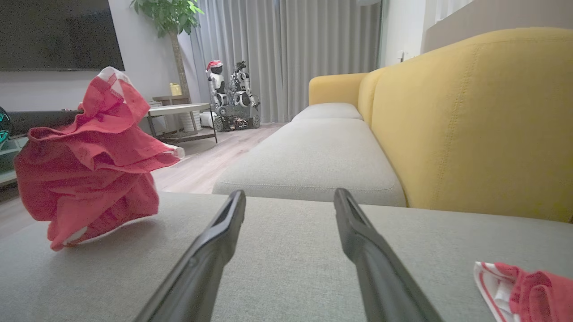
Estimate the distance from the camera to the spot at pixel column 156, row 16. A rough figure will do.
Maybe 2.8 m.
Estimate the distance from the camera to the spot at pixel column 379, row 31. A rough figure will do.
Maybe 3.1 m.
Estimate the distance from the camera to the spot at pixel column 159, row 99. A rough figure will do.
Maybe 2.8 m.
Estimate the distance from the camera to the spot at pixel column 458, row 27. A rough figure will do.
Maybe 1.0 m.
